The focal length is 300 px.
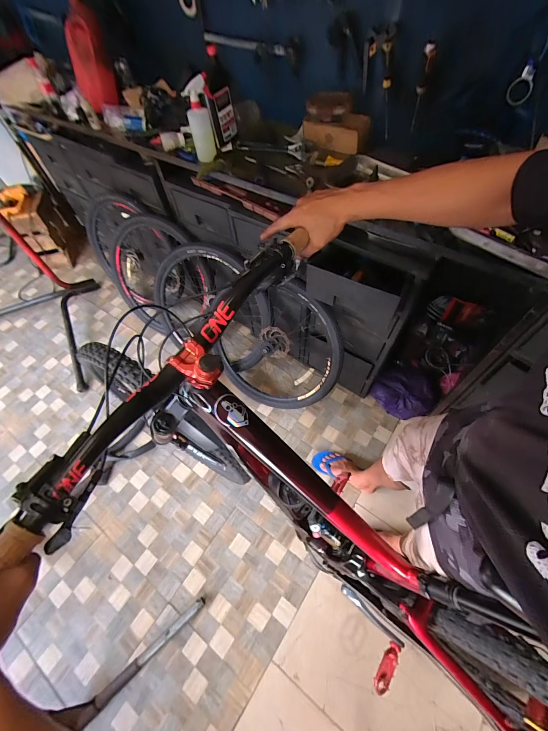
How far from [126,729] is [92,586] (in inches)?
17.00

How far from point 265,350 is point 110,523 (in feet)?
3.238

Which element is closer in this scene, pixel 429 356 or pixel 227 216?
pixel 227 216

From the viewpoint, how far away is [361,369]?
131.1 centimetres

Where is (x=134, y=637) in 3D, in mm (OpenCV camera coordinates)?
(-498, 969, 1066)

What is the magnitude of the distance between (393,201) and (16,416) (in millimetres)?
1957

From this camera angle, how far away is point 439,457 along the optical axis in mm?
529

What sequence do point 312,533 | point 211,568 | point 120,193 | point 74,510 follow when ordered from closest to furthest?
point 74,510, point 312,533, point 211,568, point 120,193

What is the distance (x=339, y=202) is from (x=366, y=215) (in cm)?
4.7

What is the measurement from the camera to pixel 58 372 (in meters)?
1.692

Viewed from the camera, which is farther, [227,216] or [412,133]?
[227,216]

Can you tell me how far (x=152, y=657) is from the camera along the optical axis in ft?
3.388

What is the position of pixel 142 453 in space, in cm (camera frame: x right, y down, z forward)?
(-61.5, 41.3, 140.9)

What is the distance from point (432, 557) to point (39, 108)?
7.301 feet

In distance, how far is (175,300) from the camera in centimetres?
159.0

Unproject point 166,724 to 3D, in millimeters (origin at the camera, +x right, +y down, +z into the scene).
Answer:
(-335, 1122, 934)

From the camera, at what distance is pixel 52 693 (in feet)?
3.272

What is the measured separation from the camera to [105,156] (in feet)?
4.532

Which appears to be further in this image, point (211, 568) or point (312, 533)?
point (211, 568)

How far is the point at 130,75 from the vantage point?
4.640 ft

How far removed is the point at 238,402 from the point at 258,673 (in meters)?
1.077

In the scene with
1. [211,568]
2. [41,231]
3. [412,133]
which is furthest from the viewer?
[41,231]

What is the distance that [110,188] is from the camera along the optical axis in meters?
1.553
